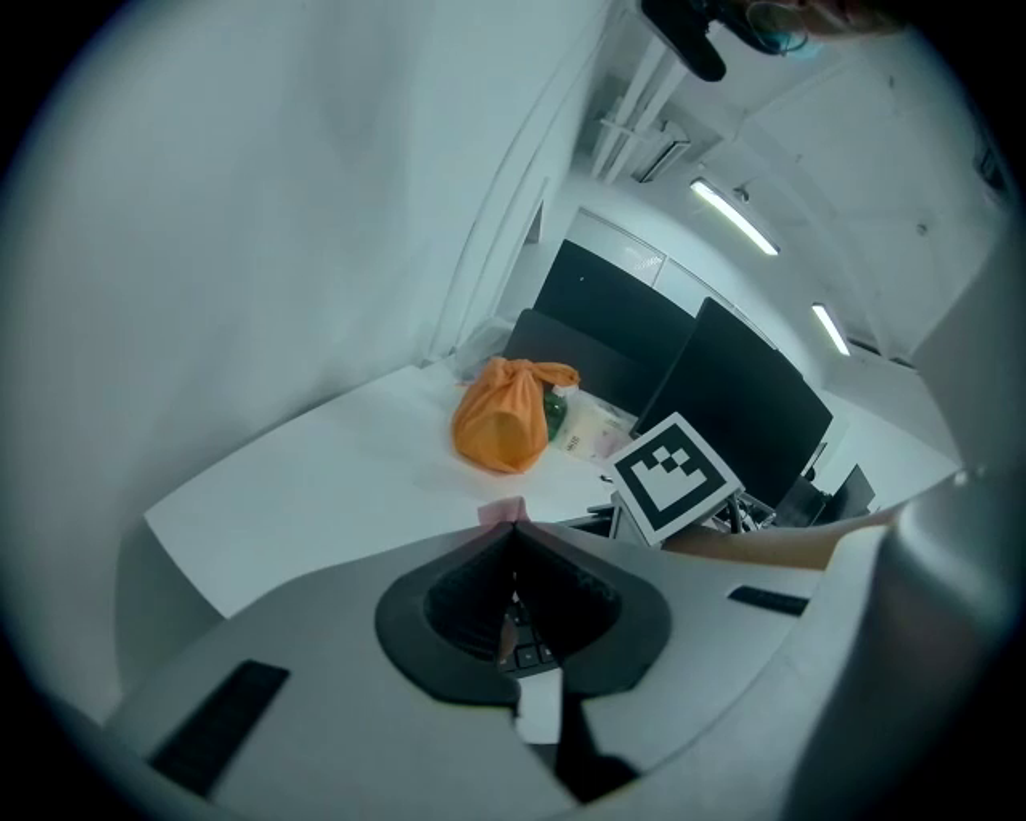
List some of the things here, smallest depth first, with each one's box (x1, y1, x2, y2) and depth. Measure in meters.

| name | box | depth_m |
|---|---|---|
| black and white marker | [608, 414, 742, 545] | 0.128 |
| orange plastic bag | [452, 358, 579, 473] | 0.341 |
| green bottle | [543, 386, 577, 443] | 0.534 |
| black computer monitor | [534, 241, 696, 380] | 0.592 |

